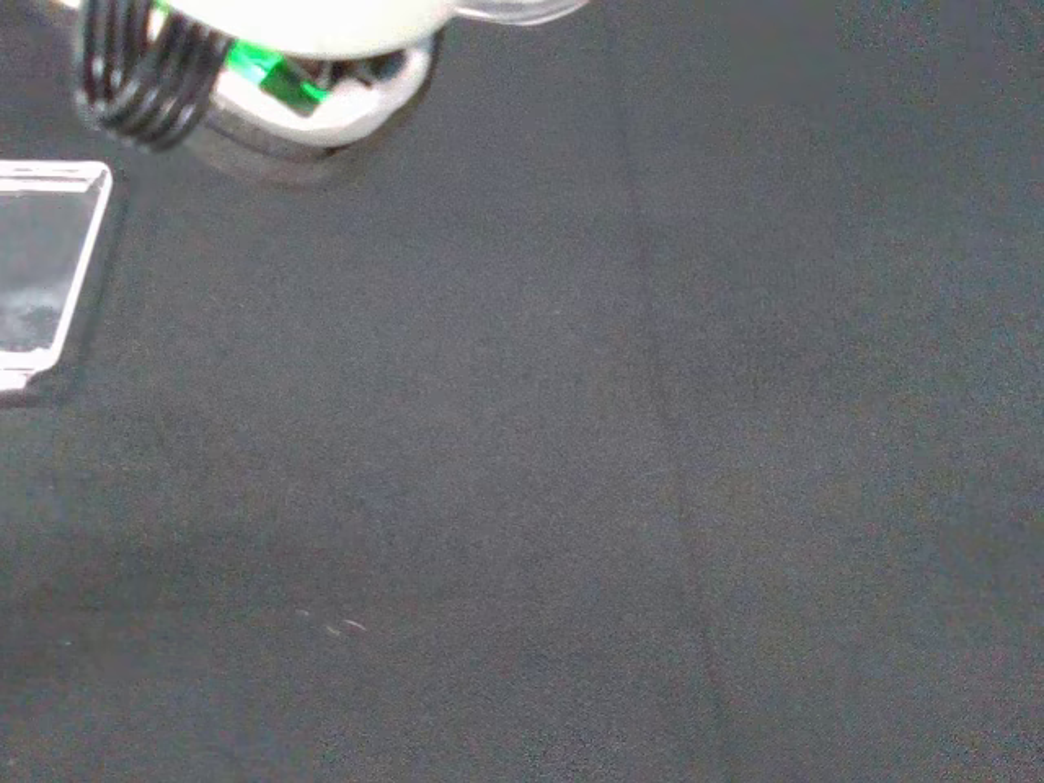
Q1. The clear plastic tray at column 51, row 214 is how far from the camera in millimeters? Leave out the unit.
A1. 365

